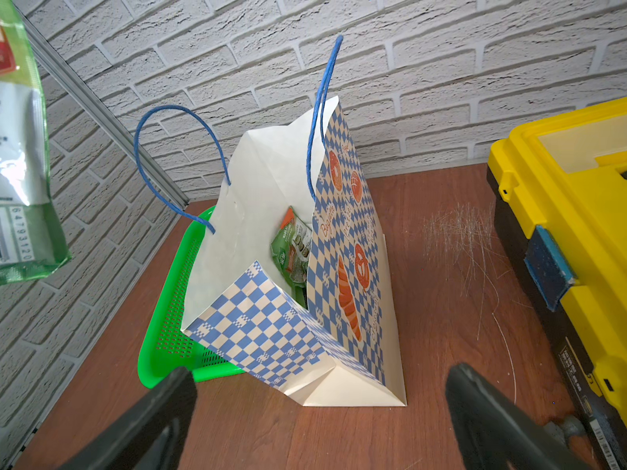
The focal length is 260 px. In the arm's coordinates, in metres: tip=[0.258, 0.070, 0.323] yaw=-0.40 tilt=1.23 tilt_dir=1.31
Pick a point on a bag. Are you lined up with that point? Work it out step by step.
Bag: at (321, 374)
Going straight down, the gripper lands at: (421, 458)
Error right in the picture ≈ -0.094 m
Error up in the picture ≈ 0.072 m
Picture right, in the arm's axes = (cos(yaw), sin(yaw)) = (cos(-0.40), sin(-0.40)) = (0.921, -0.389)
Picture up, in the arm's axes = (-sin(yaw), cos(yaw)) = (0.389, 0.921)
Move = error right × picture right + error up × picture up = -0.094 × (0.921, -0.389) + 0.072 × (0.389, 0.921) = (-0.059, 0.103) m
New position = tip + move = (0.258, 0.070) + (-0.059, 0.103) = (0.199, 0.173) m
Length of the move = √((-0.059)² + 0.103²) = 0.119 m
Lined up (within 0.02 m)? 0.119 ≥ 0.02, so no
